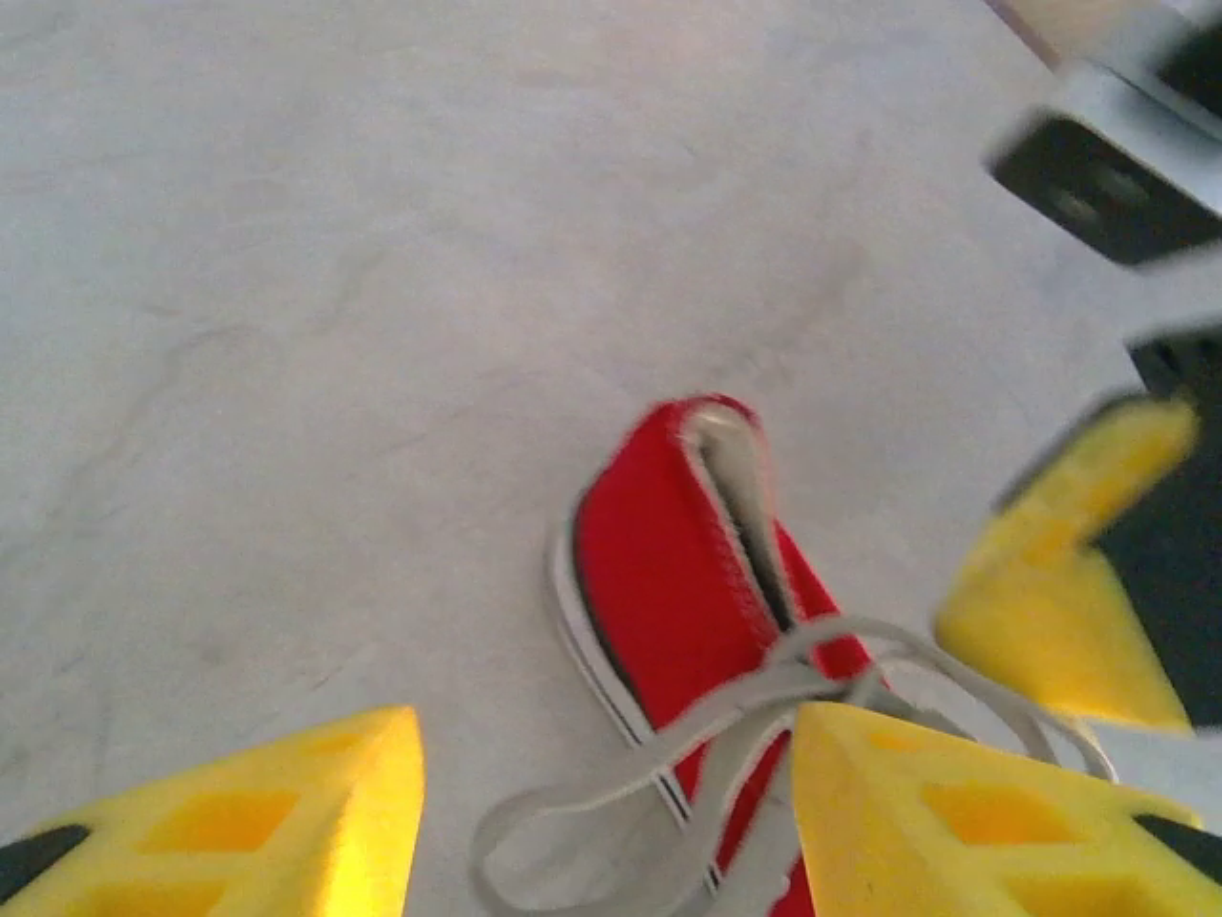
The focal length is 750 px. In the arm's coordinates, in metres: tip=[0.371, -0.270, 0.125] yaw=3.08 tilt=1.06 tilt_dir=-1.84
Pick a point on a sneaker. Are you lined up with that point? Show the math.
Sneaker: pixel (659, 556)
Going straight down, the gripper lands at: (449, 835)
Gap right in the image: about 0.033 m
Gap up in the image: about 0.053 m
Image right, in the arm's axes = (cos(yaw), sin(yaw)) = (cos(3.08), sin(3.08)) = (-0.998, 0.062)
Image up, in the arm's axes = (-sin(yaw), cos(yaw)) = (-0.062, -0.998)
Move = gap right * image right + gap up * image up = 0.033 * (-0.998, 0.062) + 0.053 * (-0.062, -0.998) = (-0.036, -0.051) m
New position = tip + move = (0.371, -0.270) + (-0.036, -0.051) = (0.335, -0.321) m
Length of the move = sqrt((-0.036)^2 + (-0.051)^2) = 0.062 m
Lined up (within 0.02 m)? 0.062 >= 0.02, so no
